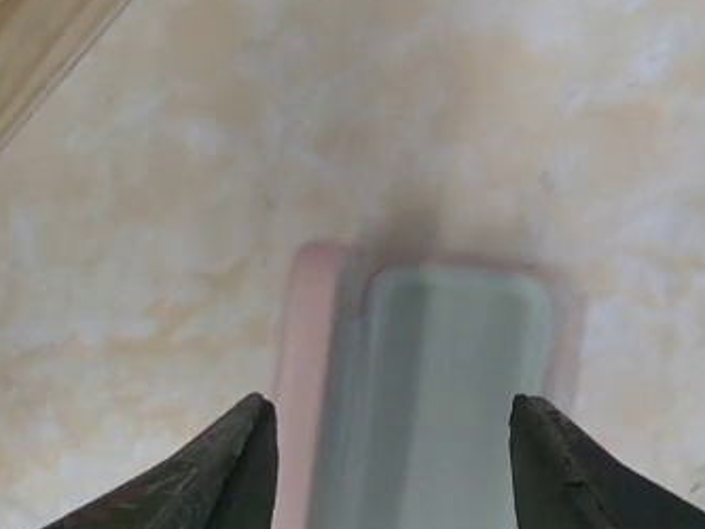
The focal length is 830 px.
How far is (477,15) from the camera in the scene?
305 mm

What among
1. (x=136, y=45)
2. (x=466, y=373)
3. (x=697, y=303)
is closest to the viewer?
(x=697, y=303)

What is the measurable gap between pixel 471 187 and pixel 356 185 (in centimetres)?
4.4

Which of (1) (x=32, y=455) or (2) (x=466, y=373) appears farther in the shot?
(1) (x=32, y=455)

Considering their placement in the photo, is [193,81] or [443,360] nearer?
[443,360]

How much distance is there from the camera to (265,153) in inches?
12.87

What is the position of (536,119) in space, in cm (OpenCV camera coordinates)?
(6.6, -5.2, 29.6)

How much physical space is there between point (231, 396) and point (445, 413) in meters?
0.084

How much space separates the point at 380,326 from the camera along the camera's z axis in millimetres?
308

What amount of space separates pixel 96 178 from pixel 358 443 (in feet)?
0.501

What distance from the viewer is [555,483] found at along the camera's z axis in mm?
104

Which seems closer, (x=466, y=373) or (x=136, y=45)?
(x=466, y=373)

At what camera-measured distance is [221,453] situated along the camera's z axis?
11.1cm

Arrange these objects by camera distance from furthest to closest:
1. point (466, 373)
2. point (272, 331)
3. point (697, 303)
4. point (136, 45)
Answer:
point (136, 45), point (272, 331), point (466, 373), point (697, 303)

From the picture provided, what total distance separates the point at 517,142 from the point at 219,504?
0.730 ft

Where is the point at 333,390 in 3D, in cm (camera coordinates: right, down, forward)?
(-0.5, 3.6, 23.5)

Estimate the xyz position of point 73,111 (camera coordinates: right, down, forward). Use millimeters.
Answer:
(-115, -63, 354)

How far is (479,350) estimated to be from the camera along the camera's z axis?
0.972 ft

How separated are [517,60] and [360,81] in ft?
0.194

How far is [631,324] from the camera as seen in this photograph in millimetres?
281

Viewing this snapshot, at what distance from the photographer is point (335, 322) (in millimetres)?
230

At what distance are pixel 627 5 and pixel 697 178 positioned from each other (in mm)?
67

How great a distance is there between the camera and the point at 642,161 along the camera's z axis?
283 millimetres
